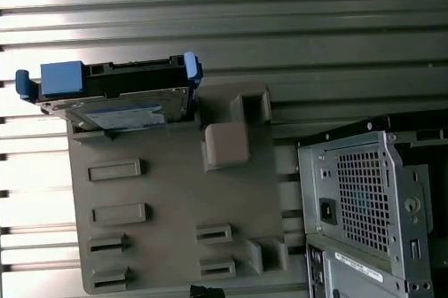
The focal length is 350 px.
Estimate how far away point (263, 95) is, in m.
0.34
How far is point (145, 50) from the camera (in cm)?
38.4
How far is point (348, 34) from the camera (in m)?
0.39
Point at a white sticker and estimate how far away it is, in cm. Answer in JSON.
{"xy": [137, 117], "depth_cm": 30.2}
